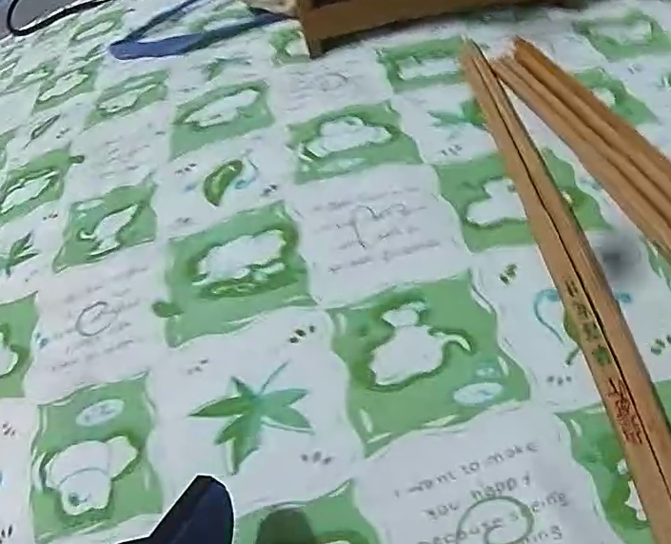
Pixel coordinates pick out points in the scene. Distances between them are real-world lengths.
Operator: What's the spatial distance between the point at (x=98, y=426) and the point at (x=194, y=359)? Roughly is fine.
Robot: 0.03 m
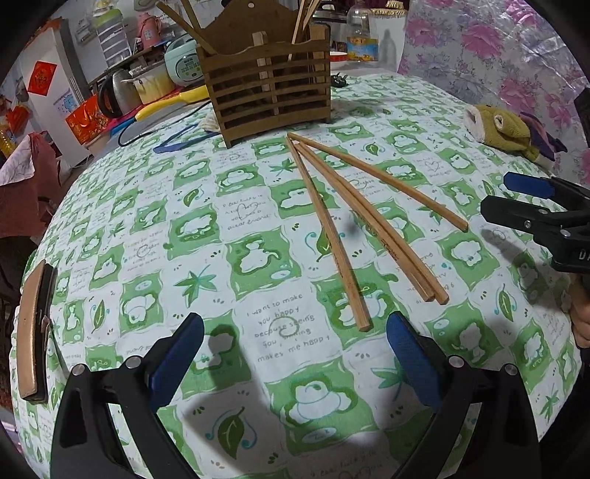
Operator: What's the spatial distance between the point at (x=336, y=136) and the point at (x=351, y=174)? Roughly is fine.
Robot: 0.08 m
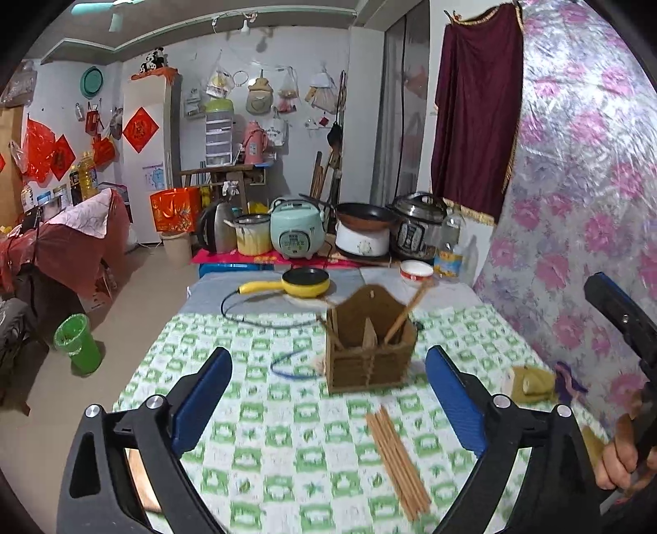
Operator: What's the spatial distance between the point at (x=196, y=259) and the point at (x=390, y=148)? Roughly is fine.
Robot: 1.97 m
